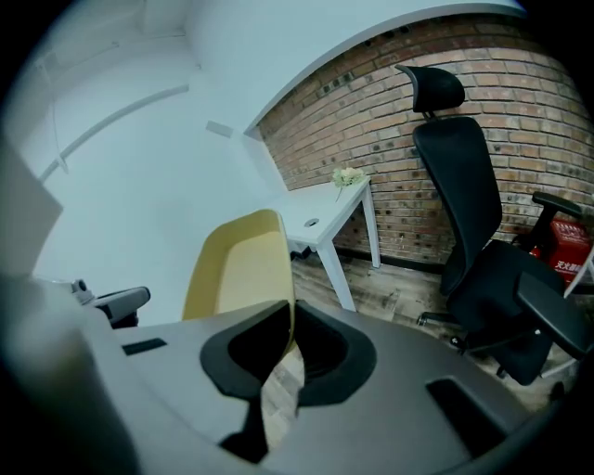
Query: From where the camera is, is the point at (x=281, y=190) the more distant one compared to the container located at (x=234, y=268)?
Result: yes
Query: Measure how far the container located at (x=234, y=268) and the point at (x=225, y=131) are from each other. Report lengths in millimeters.
Result: About 1337 mm apart.
Query: Estimate the camera's range to the point at (x=265, y=164). Report lengths in millimeters.
Result: The depth is 1180 mm.
Query: Work out how much farther the point at (x=201, y=186) lies from the camera than the point at (x=423, y=250) does. Report lengths in millimeters.
Result: That's about 197 mm.
Query: does the point at (x=275, y=296) exceed 70 mm in distance from the camera
Result: yes
Query: how far away is the point at (x=225, y=131) from the camera in this shot
Report lengths in millimeters.
Result: Approximately 976 mm.
Query: Guess how far the point at (x=359, y=319) is from the lens. Report lengths in millimeters.
Result: Approximately 71 mm.
